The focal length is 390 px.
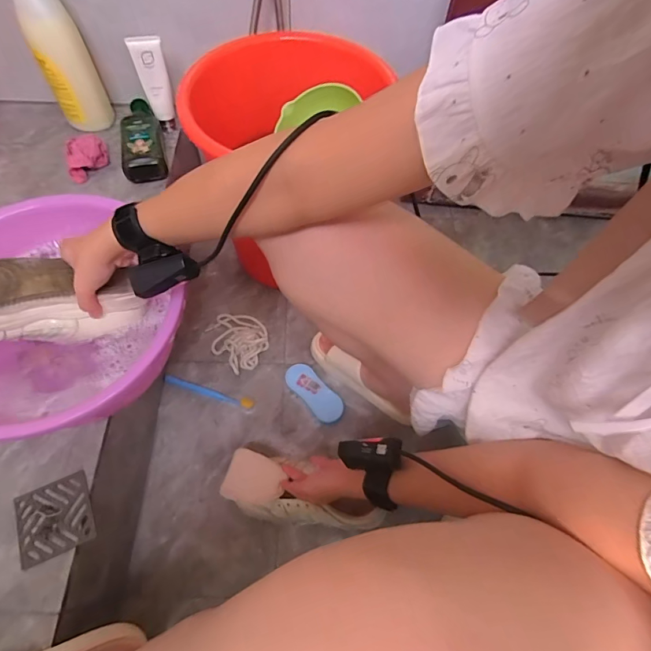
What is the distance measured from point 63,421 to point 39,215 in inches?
13.14

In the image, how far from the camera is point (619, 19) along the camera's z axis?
0.18 m

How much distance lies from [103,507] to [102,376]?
182 mm

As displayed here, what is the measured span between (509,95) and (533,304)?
0.15 meters

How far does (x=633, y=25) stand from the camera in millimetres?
175

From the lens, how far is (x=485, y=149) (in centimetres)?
24.0

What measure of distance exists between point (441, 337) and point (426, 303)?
0.125 ft

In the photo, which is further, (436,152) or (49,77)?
(49,77)

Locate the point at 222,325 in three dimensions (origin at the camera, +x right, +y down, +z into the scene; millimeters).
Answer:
(-216, 2, 808)

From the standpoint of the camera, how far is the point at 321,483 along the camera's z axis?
1.673 ft

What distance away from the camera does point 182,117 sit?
0.58m

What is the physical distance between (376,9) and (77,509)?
0.92m

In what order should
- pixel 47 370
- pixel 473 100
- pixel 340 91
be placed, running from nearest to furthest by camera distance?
pixel 473 100 → pixel 47 370 → pixel 340 91

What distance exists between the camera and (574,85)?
196mm

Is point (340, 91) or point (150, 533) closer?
point (150, 533)

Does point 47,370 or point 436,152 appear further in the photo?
point 47,370

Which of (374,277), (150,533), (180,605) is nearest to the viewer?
(374,277)

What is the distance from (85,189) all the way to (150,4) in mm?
343

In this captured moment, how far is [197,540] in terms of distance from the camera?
61.0 cm

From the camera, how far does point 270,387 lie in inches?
29.79

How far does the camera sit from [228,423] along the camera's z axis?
70.8cm

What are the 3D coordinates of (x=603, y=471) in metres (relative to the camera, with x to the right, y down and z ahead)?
(0.181, 0.097, 0.261)

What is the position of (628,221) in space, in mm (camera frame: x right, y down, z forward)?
(176, -59, 243)
